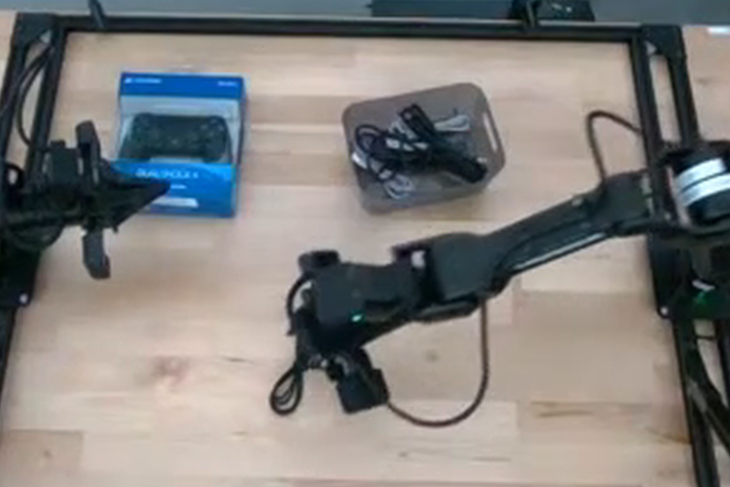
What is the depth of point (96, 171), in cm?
91.2
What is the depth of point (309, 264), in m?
0.91
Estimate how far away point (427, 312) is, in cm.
78.0
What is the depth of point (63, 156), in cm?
83.9
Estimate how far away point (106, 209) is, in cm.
86.9
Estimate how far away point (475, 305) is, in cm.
78.0
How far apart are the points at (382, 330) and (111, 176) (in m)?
0.34
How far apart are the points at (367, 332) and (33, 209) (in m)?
0.38
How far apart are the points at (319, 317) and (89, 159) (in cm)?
32.4
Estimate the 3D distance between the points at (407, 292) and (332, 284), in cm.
7.5
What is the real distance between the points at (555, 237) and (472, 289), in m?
0.10
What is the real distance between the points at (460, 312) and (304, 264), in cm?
20.4
